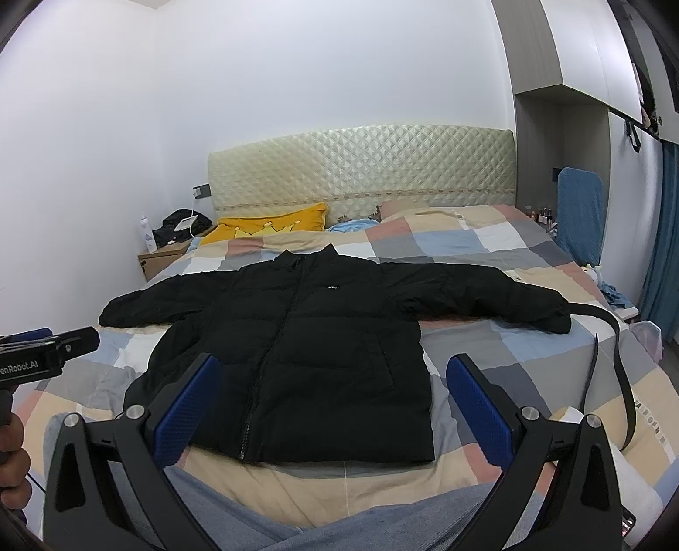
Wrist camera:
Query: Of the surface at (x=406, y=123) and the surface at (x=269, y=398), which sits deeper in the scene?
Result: surface at (x=406, y=123)
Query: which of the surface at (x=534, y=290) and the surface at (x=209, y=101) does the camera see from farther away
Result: surface at (x=209, y=101)
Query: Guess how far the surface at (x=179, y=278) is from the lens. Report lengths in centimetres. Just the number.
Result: 75.6
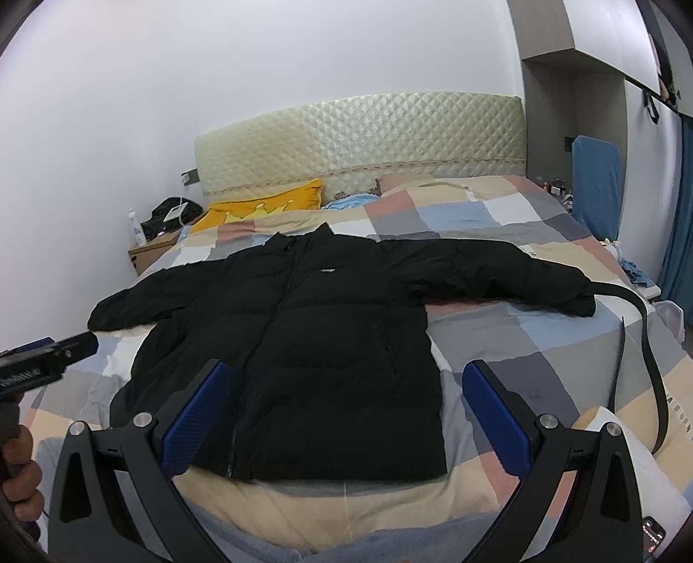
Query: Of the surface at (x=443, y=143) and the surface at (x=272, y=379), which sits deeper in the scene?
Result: surface at (x=443, y=143)
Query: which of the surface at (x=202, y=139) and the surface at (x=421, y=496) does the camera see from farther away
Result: surface at (x=202, y=139)
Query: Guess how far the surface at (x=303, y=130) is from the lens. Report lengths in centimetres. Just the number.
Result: 114.8
